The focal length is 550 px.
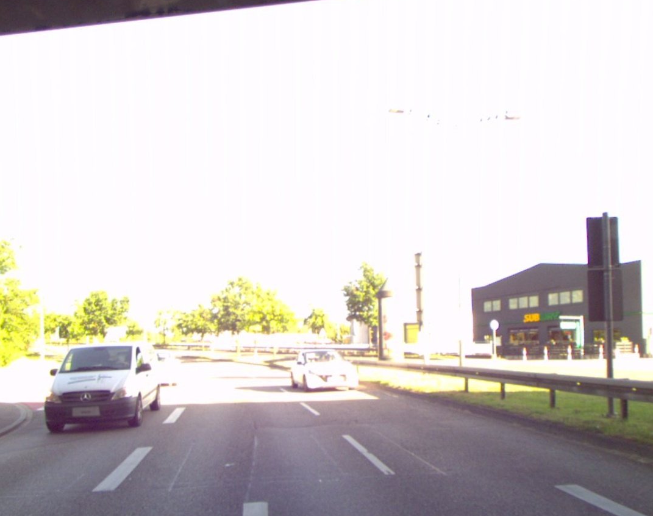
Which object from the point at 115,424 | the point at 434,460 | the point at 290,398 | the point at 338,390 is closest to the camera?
the point at 434,460

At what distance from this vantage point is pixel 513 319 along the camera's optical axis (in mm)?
53783

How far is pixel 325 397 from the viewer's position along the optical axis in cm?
1701

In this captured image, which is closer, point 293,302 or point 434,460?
point 434,460

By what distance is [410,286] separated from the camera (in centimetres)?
2455

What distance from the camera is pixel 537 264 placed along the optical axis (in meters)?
51.9

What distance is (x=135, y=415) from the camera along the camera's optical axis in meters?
10.8

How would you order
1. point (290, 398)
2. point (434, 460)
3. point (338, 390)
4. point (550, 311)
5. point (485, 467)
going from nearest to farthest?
point (485, 467), point (434, 460), point (290, 398), point (338, 390), point (550, 311)

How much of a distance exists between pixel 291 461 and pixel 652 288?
142 ft

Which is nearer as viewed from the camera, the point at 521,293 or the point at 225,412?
the point at 225,412

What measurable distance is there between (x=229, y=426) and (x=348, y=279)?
44.5 meters

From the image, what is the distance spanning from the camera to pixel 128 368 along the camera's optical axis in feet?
39.9

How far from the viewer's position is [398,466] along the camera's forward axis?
7.31m

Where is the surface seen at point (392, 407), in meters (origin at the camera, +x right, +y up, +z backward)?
(1.67, -3.85, -13.99)

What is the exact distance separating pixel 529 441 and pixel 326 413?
5.44 meters

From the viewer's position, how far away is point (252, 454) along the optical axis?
27.3ft

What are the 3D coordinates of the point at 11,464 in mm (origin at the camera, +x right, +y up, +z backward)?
(-5020, -3258, -8093)

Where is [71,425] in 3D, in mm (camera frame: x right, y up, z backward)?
(-5113, -3323, -10353)

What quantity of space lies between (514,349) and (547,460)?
47176 mm

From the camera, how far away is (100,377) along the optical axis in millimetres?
11174

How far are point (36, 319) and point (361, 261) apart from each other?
109 feet

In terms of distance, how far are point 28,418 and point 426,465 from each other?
11.7 m

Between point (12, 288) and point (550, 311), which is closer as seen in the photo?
point (550, 311)
